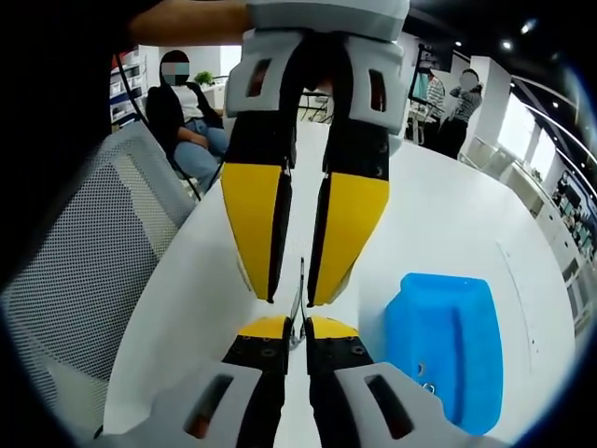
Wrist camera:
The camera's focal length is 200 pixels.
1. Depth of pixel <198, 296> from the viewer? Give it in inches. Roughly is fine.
About 7 inches.
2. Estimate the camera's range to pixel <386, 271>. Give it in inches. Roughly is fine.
About 8 inches.
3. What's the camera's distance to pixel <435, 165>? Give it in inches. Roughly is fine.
About 18 inches.
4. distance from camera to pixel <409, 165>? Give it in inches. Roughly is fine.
About 17 inches.
